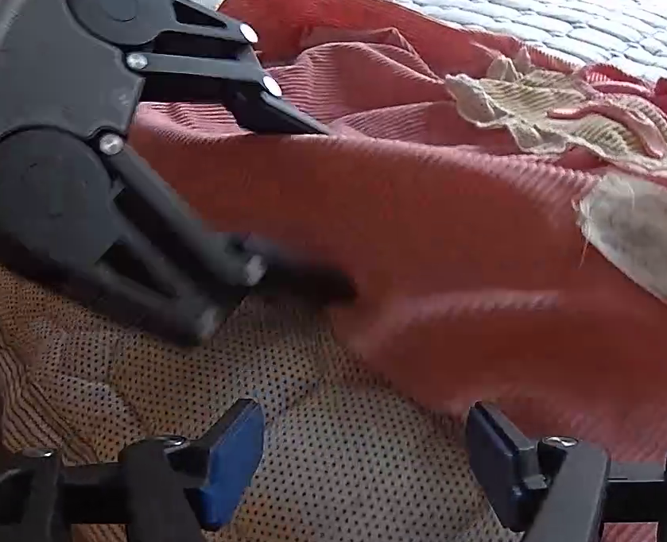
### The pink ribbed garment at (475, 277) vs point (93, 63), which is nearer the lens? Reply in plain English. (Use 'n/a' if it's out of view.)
Point (93, 63) is closer to the camera.

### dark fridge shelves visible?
no

